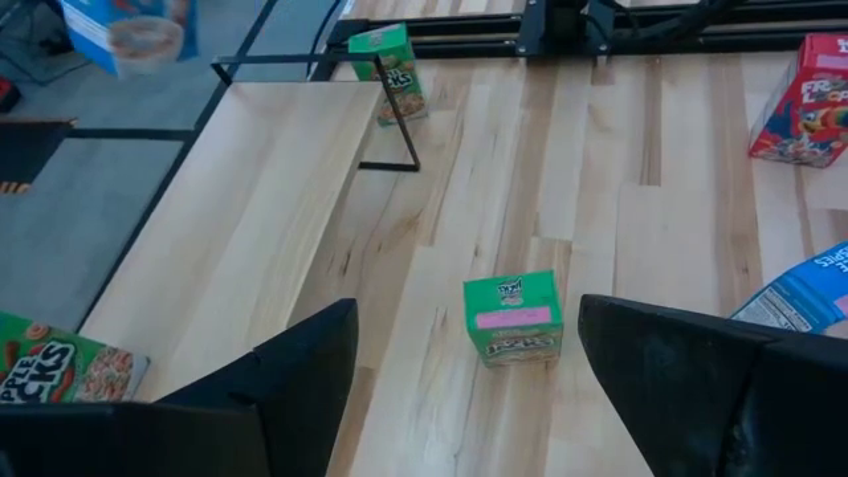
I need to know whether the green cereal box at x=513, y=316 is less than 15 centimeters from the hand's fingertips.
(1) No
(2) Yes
(1) No
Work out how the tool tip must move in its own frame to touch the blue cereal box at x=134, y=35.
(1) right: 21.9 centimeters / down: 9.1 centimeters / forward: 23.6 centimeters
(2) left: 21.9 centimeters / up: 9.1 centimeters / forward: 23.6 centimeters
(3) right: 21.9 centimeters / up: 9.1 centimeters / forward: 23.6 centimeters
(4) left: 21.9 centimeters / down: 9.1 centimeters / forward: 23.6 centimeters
(2) left: 21.9 centimeters / up: 9.1 centimeters / forward: 23.6 centimeters
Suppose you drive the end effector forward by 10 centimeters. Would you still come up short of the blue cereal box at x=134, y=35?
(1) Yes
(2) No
(1) Yes
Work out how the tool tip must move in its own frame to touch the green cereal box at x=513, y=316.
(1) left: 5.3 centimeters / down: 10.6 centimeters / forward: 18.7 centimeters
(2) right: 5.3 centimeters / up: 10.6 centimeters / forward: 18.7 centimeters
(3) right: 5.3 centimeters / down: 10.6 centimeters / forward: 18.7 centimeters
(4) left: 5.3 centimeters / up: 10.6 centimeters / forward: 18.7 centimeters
(3) right: 5.3 centimeters / down: 10.6 centimeters / forward: 18.7 centimeters
